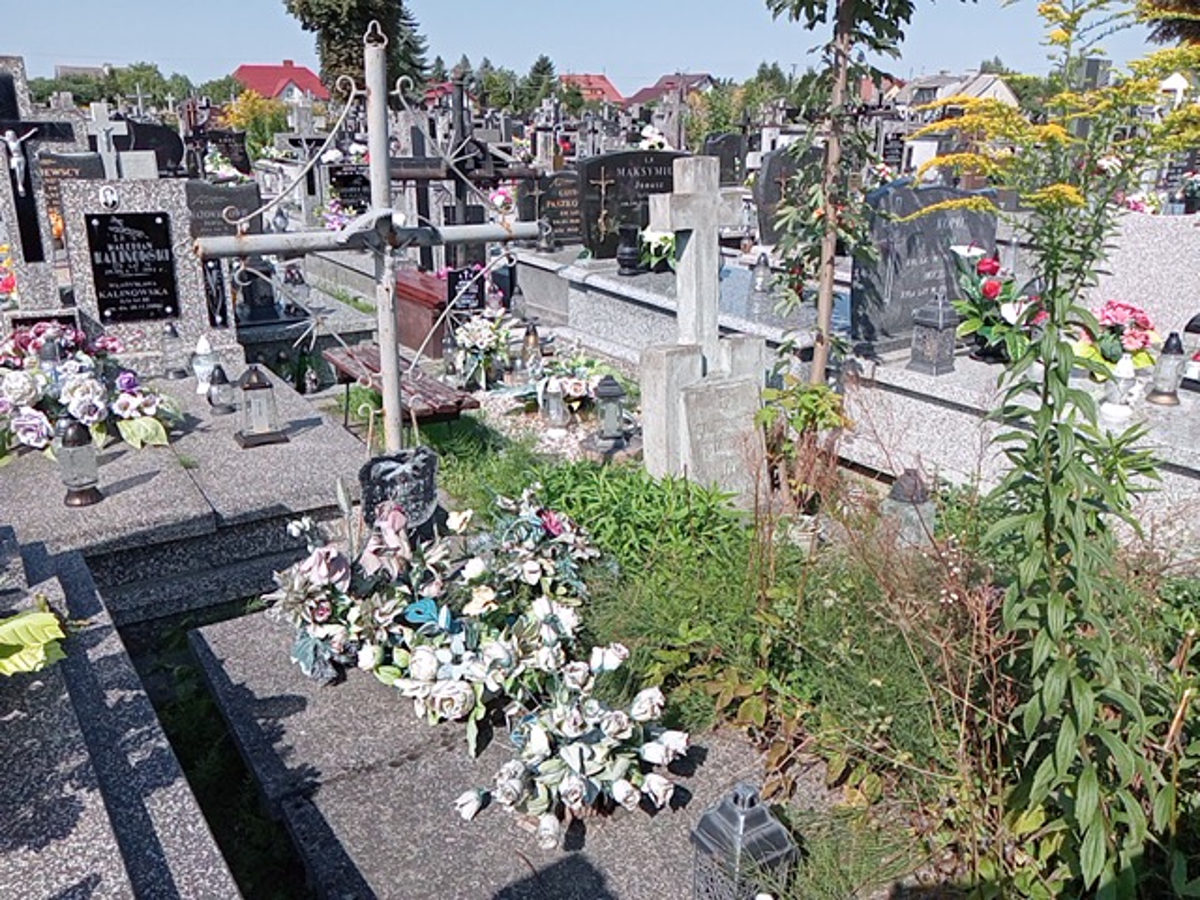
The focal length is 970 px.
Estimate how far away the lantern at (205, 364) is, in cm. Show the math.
Endpoints: (210, 340), (196, 391)
Real size ≈ 24.4 cm
Size in pixels = √((210 − 196)² + (391 − 340)²) = 53 px
Depth = focal length × real size ÷ size in pixels = 970 × 24.4 ÷ 53 = 446.6 cm
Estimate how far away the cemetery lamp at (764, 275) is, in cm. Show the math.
Endpoints: (761, 252), (764, 292)
Real size ≈ 23.8 cm
Size in pixels = √((764 − 761)² + (292 − 252)²) = 40 px
Depth = focal length × real size ÷ size in pixels = 970 × 23.8 ÷ 40 = 577.1 cm
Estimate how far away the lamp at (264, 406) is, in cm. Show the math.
Endpoints: (251, 364), (272, 444)
Real size ≈ 32.6 cm
Size in pixels = √((272 − 251)² + (444 − 364)²) = 83 px
Depth = focal length × real size ÷ size in pixels = 970 × 32.6 ÷ 83 = 381.0 cm
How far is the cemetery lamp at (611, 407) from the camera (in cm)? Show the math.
Endpoints: (607, 374), (612, 450)
Real size ≈ 34.4 cm
Size in pixels = √((612 − 607)² + (450 − 374)²) = 76 px
Depth = focal length × real size ÷ size in pixels = 970 × 34.4 ÷ 76 = 439.1 cm
